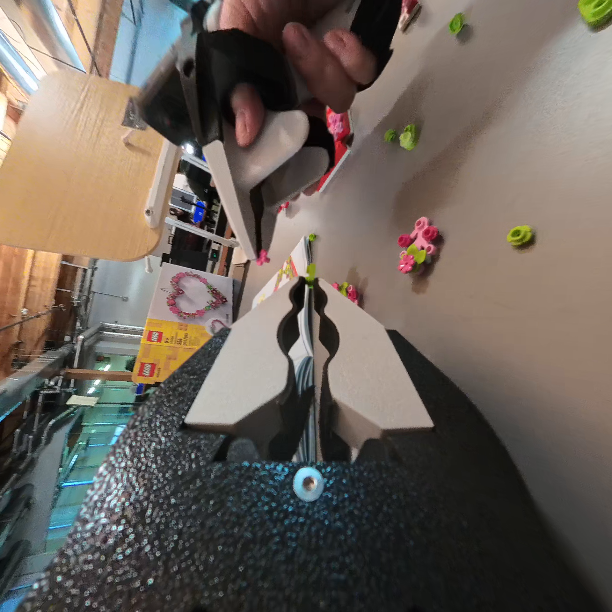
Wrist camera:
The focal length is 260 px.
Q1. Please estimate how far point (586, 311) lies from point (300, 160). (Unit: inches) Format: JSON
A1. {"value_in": 6.1}

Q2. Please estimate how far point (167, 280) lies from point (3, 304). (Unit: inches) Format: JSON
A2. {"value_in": 234.3}

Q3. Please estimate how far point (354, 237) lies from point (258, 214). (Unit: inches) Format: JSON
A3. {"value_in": 3.0}

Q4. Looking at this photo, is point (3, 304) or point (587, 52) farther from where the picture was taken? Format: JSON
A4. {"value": "point (3, 304)"}

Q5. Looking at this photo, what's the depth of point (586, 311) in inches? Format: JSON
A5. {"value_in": 3.1}

